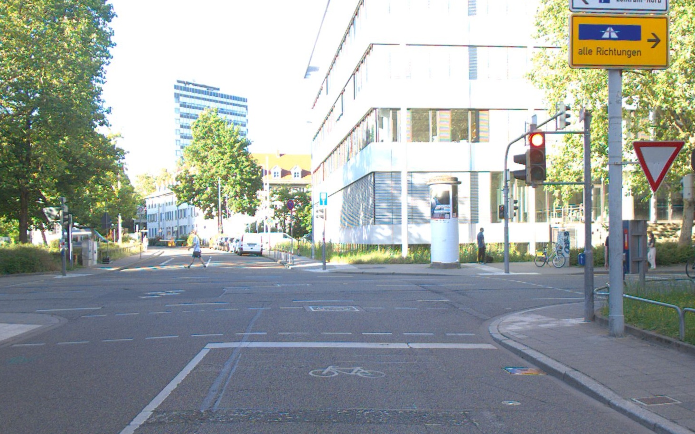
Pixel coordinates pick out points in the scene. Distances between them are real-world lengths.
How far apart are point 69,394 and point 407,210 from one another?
36.0 m

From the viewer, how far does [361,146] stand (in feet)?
174

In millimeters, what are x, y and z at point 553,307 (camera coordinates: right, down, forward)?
(4454, 1870, 16477)

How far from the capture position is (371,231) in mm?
47840

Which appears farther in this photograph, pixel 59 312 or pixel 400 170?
pixel 400 170

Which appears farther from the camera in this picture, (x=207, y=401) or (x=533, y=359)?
(x=533, y=359)

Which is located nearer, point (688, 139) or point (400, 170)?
point (688, 139)

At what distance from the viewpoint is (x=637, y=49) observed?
11212mm

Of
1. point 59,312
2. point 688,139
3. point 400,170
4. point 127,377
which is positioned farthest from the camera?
point 400,170

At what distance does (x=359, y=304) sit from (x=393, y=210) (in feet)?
98.1

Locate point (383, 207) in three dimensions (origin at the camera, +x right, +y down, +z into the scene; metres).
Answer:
(2.21, -0.52, 47.19)

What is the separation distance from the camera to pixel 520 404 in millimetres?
7289

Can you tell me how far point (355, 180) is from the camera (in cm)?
5514

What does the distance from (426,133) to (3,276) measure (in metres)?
28.6

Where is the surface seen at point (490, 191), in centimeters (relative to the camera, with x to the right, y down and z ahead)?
(1061, -177, 5671)

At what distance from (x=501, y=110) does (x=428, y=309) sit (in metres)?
33.9

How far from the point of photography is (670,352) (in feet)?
31.4

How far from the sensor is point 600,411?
23.2ft

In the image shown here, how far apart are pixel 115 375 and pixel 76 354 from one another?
7.24 feet

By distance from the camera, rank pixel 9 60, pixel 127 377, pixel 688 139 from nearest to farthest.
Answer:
pixel 127 377 → pixel 688 139 → pixel 9 60

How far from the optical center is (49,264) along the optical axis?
122ft

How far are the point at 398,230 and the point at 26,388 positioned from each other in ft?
128

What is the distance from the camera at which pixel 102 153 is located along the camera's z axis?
47075mm
